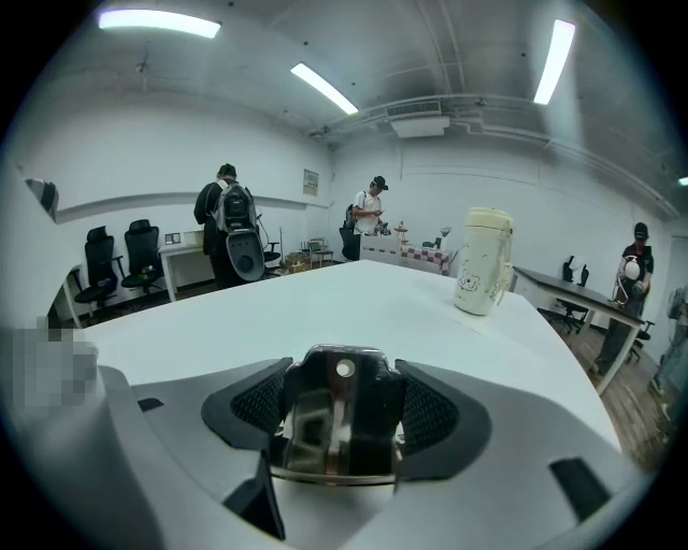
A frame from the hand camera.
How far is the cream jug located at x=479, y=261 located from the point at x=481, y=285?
0.04 meters
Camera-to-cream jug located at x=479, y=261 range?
0.21 meters
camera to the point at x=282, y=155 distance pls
2.53 meters
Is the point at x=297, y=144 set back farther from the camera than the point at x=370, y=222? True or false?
True
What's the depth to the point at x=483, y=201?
2.13 meters
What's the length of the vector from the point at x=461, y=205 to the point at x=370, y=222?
1.76 meters
